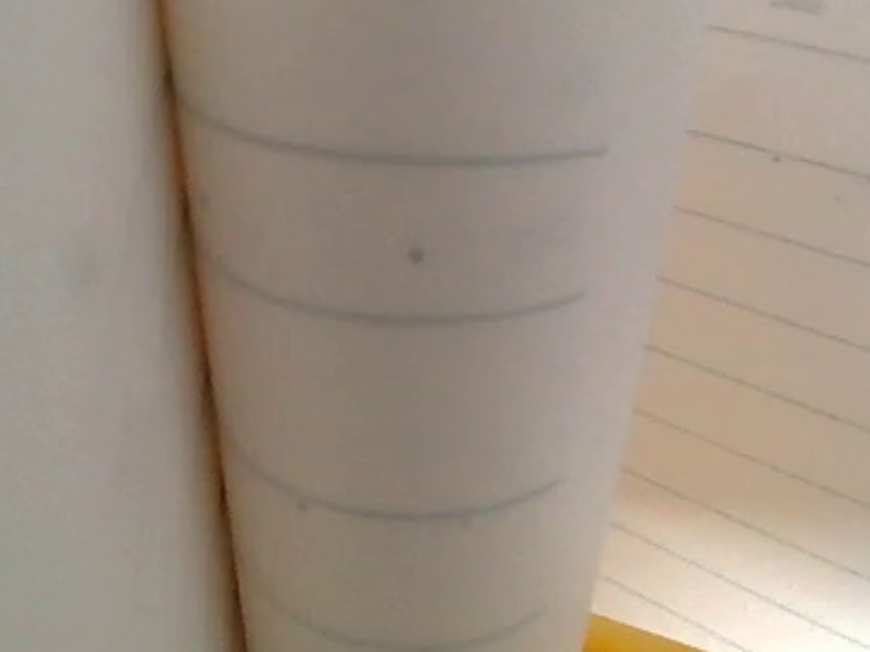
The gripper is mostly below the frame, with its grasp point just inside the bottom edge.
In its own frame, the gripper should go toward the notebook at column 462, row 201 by 0.1in to the right and 2.2in up.
